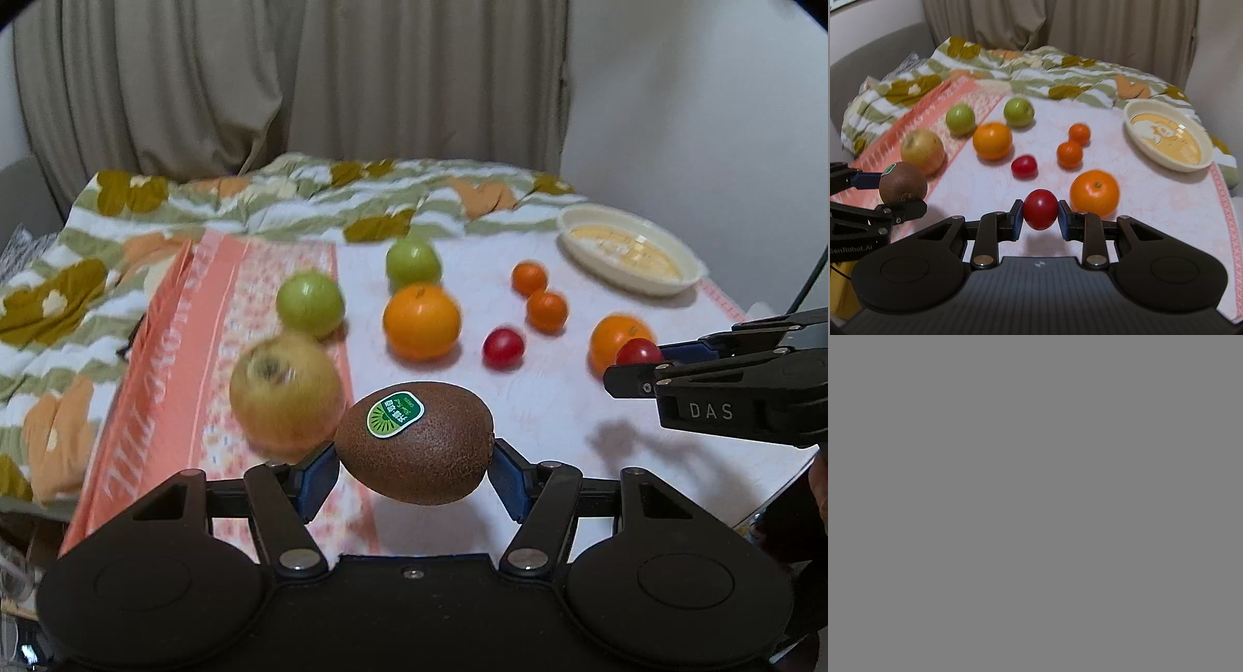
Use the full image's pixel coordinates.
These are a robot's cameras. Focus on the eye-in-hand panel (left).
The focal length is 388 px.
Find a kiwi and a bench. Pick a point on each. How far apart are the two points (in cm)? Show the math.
Kiwi: at (415, 442), depth ≈ 12.6 cm
Bench: at (559, 408), depth ≈ 25.9 cm
Offset in the image plane ≈ 10.3 cm
Depth offset = 25.9 − 12.6 = 13.3 cm
Total distance = √(offset in the image plane² + depth offset²) = √(10.3² + 13.3²) = 16.8 cm
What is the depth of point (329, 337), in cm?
30.7
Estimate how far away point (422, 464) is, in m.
0.124
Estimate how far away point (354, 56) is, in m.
1.068
